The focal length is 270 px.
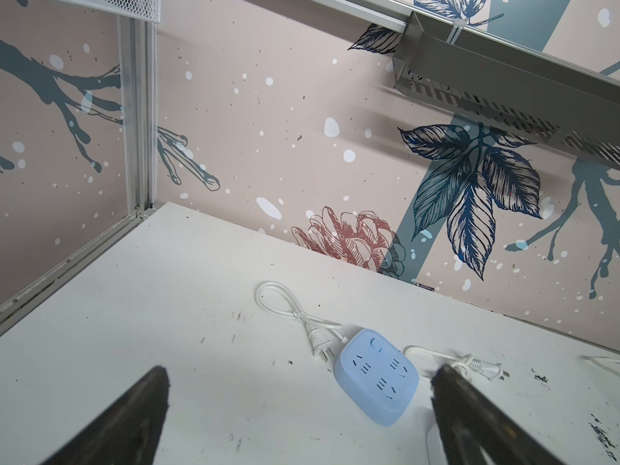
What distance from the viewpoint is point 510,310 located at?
2.165 feet

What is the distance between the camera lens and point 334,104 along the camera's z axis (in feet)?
1.58

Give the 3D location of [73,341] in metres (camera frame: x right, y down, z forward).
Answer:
(-0.276, 0.119, 0.305)

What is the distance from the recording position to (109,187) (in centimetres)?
49.2

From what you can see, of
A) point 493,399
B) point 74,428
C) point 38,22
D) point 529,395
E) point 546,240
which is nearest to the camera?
point 74,428

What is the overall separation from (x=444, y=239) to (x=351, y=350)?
0.34 meters

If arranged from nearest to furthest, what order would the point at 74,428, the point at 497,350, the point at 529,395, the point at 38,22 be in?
the point at 74,428 < the point at 38,22 < the point at 529,395 < the point at 497,350

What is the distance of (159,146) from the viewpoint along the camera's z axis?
1.752ft

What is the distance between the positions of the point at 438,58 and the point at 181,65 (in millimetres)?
416

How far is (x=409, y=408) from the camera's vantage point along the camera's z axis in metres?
0.38

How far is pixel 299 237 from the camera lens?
61.2 cm

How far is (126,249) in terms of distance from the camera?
432 mm

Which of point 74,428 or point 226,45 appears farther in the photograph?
point 226,45

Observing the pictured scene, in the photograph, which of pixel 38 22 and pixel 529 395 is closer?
pixel 38 22

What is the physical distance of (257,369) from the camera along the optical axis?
0.35 meters

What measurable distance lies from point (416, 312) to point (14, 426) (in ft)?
1.85

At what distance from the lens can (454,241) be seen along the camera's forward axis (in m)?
0.59

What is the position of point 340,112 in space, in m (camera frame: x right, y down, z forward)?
(0.055, -0.206, 0.487)

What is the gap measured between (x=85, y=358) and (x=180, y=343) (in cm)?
9.9

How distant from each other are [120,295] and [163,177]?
0.28 metres

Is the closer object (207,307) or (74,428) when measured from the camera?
(74,428)

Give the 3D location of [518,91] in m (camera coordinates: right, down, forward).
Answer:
(0.235, -0.148, 0.309)

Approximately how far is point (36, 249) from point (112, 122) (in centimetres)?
22.5
